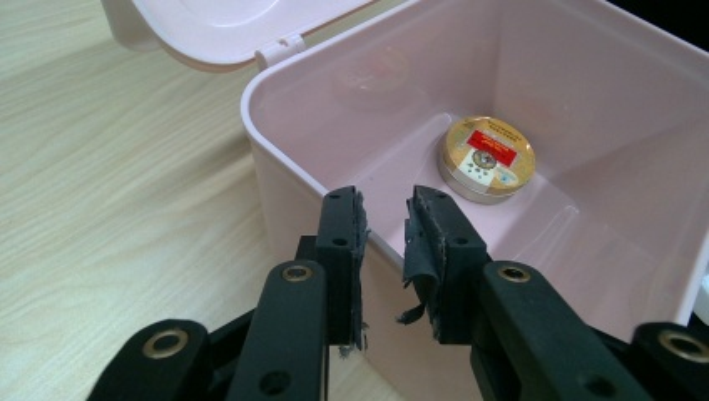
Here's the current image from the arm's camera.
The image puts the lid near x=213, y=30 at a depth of 20.6 cm.
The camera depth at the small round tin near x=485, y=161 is 26.5 cm.
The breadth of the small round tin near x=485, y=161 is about 6.7 cm.
